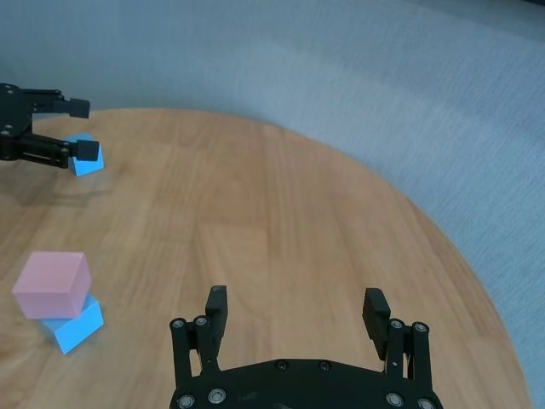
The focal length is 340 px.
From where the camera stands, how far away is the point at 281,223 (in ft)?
1.21

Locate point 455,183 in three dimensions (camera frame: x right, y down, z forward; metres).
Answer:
(0.256, -0.032, 0.468)

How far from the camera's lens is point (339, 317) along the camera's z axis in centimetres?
29.1

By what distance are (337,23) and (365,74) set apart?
0.243 ft

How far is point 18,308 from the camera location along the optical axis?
0.791 feet

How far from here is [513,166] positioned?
42.5 cm

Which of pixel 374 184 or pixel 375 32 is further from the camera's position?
pixel 374 184

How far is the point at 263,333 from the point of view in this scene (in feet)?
0.87

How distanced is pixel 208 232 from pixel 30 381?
0.576 ft

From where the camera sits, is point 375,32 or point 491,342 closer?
point 491,342

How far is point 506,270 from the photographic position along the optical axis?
19.72 inches

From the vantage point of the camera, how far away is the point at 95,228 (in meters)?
0.31

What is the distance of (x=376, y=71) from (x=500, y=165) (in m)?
0.20

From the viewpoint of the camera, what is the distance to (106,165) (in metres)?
0.38

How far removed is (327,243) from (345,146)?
8.21 inches

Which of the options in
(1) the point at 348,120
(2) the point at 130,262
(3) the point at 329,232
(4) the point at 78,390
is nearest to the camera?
(4) the point at 78,390

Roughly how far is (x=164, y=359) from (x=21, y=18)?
30.41 inches

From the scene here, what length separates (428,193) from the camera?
0.49m

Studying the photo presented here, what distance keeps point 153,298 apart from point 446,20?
0.42 metres

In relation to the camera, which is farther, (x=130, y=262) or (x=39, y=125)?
(x=39, y=125)

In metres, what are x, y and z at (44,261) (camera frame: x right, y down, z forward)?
(-0.141, 0.034, 0.207)

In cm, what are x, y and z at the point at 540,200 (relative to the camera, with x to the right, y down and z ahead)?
(34.8, -0.7, 43.2)

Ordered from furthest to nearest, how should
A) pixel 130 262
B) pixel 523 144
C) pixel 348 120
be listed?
pixel 348 120 > pixel 523 144 > pixel 130 262
